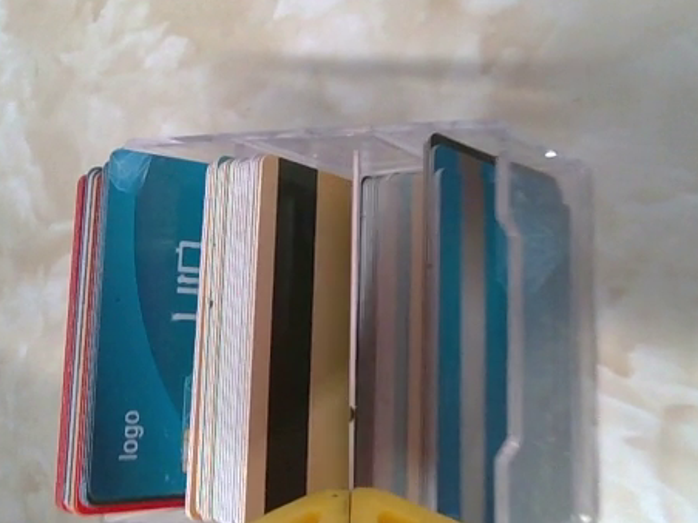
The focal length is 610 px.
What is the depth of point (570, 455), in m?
0.168
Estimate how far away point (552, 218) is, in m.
0.167
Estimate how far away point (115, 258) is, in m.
0.148
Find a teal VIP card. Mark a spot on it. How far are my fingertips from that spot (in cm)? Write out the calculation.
Where the fingertips would meet: pixel (351, 521), depth ≈ 9.3 cm
Teal VIP card: pixel (153, 222), depth ≈ 15.4 cm
Ahead = object depth − fingertip depth = 15.4 − 9.3 = 6.1 cm
Right of the fingertips ≈ -5.0 cm
Down from the fingertips ≈ -5.3 cm
Total distance = √(ahead² + right² + down²) = √(6.1² + (-5.0)² + (-5.3)²) = 9.5 cm
